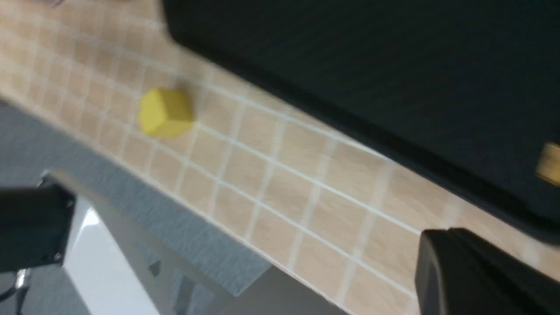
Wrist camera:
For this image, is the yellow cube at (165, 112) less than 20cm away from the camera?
no

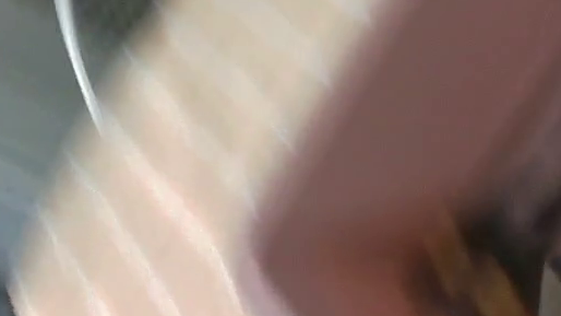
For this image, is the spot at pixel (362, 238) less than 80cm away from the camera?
yes

